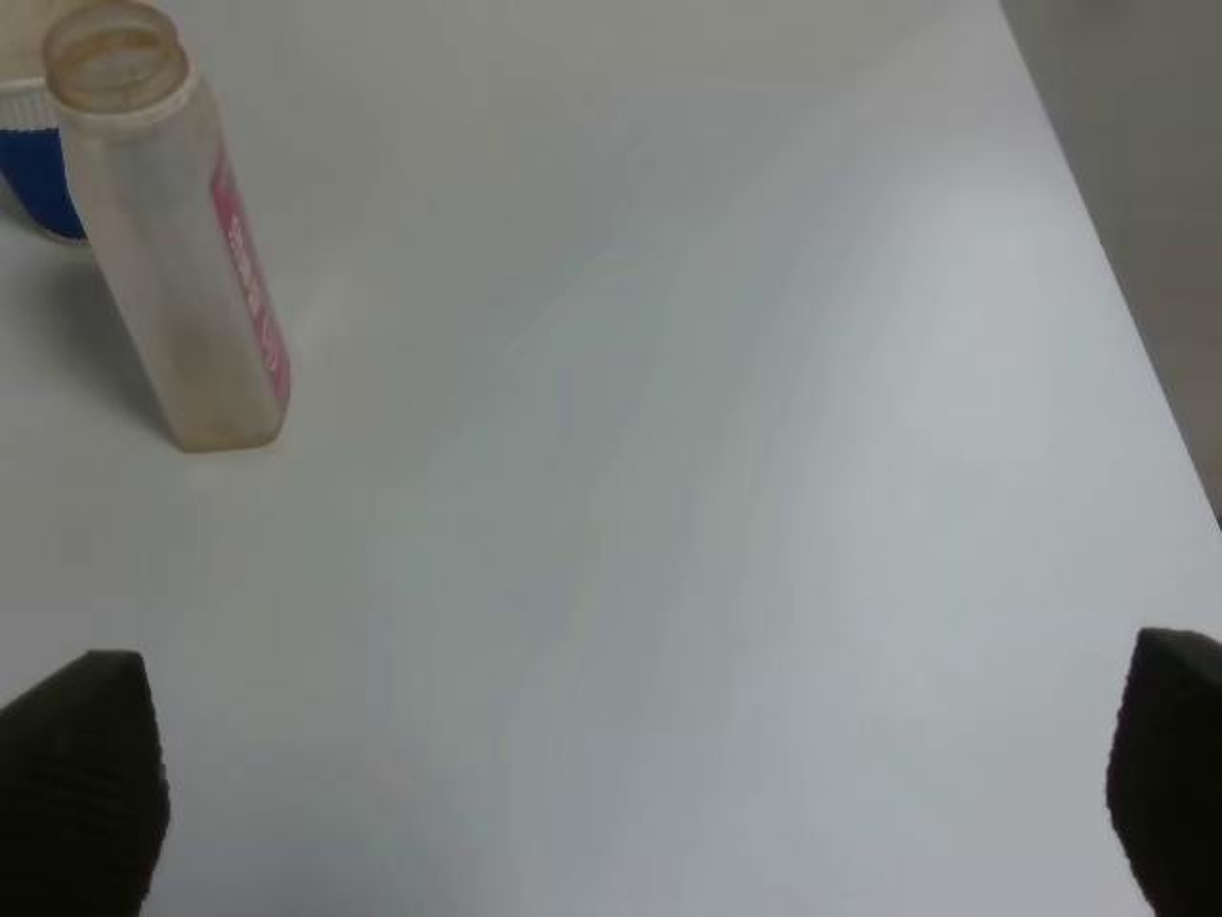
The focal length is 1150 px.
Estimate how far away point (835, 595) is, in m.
0.388
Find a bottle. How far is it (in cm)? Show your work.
Location: (172, 249)
Opposite edges: (93, 246), (242, 204)
Span in the image = sqrt((242 - 93)^2 + (246 - 204)^2) = 155 px
Physical span ≈ 4.5 cm
Distance = focal length * physical span / span in the image = 1150 * 4.5 / 155 = 33.4 cm
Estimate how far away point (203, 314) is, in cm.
36.6
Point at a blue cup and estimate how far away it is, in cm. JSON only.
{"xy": [29, 165], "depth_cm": 44.4}
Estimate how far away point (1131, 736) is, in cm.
11.9
